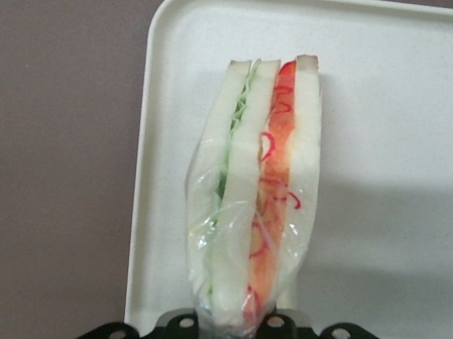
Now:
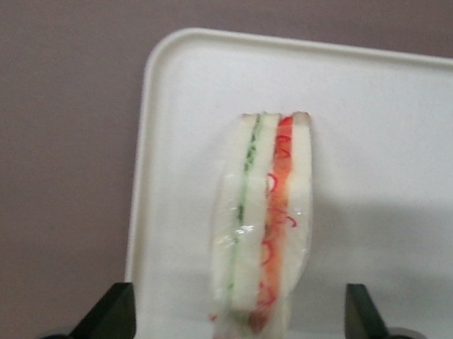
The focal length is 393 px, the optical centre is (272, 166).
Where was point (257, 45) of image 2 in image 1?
[279, 2]
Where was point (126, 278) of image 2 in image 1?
[128, 274]
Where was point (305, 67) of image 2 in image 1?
[336, 28]
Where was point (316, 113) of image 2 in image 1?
[349, 83]
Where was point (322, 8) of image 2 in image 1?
out of view
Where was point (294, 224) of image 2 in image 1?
moved
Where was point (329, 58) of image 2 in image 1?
[365, 16]
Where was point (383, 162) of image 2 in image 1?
[428, 142]
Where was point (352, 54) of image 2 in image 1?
[393, 12]
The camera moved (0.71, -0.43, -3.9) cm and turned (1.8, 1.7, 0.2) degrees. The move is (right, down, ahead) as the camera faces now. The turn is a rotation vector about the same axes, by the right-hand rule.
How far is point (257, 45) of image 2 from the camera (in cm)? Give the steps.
In image 1: (279, 2)
Lens distortion: small
Corrected for the turn = (279, 2) rotated by (-1.8, -1.7, -0.2) degrees = (267, 16)
Disparity in y = 16 - 45 = -29 px
Pixels from centre = 16 - 166 = -150 px
Depth = (focal length × move down - pixels from centre × move ahead) / disparity = (393 × (-0.43) - (-150) × (-3.9)) / (-29) = (-168.99 - 585) / (-29) = -753.99 / (-29) = 26.0 cm
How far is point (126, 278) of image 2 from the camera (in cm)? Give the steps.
In image 1: (128, 274)
Lens distortion: small
Corrected for the turn = (128, 274) rotated by (-1.8, -1.7, -0.2) degrees = (114, 289)
Disparity in x = 114 - 126 = -12 px
Pixels from centre = 114 - 272 = -158 px
Depth = (focal length × move right - pixels from centre × move ahead) / disparity = (393 × 0.71 - (-158) × (-3.9)) / (-12) = (279.03 - 616.2) / (-12) = -337.17 / (-12) = 28.1 cm
